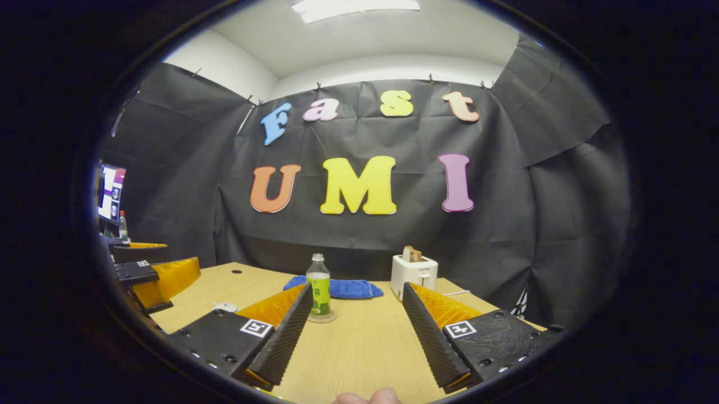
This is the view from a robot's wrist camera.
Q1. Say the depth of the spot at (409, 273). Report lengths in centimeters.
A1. 51.3 centimeters

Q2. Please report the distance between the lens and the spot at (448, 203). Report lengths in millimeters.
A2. 721 millimeters

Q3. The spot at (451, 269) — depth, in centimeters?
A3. 70.2 centimeters

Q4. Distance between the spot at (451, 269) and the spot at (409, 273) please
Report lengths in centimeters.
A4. 33.8 centimeters

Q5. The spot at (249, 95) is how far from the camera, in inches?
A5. 44.2 inches

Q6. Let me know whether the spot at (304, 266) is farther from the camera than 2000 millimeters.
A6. nope

